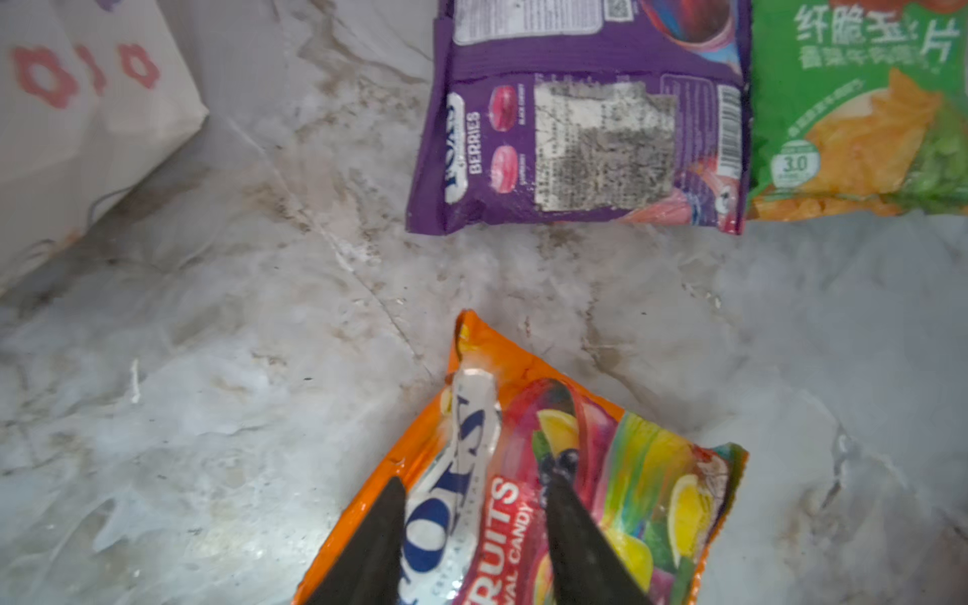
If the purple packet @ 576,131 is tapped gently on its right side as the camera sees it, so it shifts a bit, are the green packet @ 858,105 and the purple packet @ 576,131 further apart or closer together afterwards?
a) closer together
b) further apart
b
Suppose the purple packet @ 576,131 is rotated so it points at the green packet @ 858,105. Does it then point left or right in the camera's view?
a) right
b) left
a
